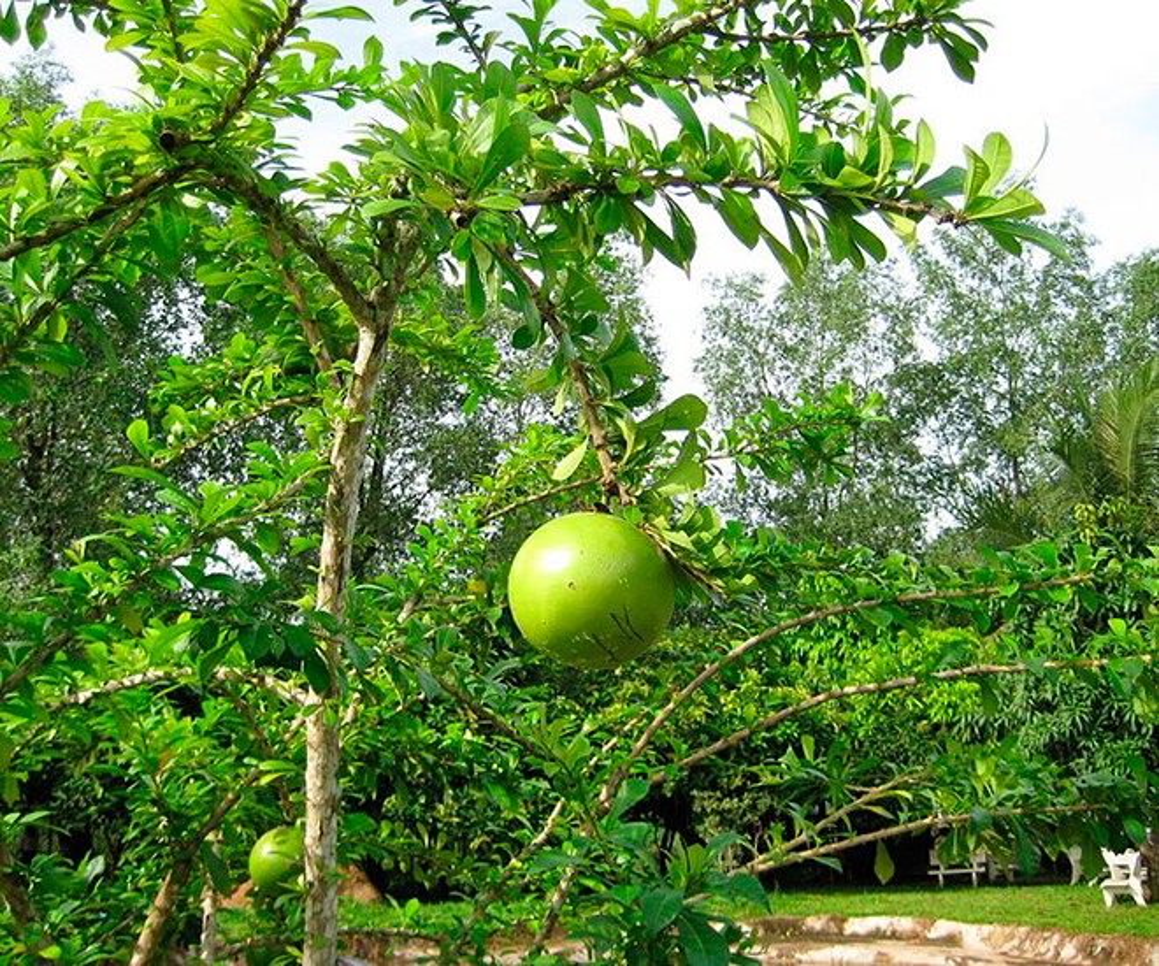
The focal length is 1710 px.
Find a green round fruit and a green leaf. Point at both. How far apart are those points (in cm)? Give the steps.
Green round fruit: at (590, 591), depth ~ 188.6 cm
Green leaf: at (777, 115), depth ~ 175.1 cm
Gap across the image ~ 53.1 cm
Depth gap = 188.6 - 175.1 = 13.5 cm
Straight-line distance = sqrt(gap across the image**2 + depth gap**2) = sqrt(53.1**2 + 13.5**2) = 54.8 cm
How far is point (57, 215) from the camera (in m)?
2.10
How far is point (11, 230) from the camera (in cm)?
213.2
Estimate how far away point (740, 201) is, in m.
1.78
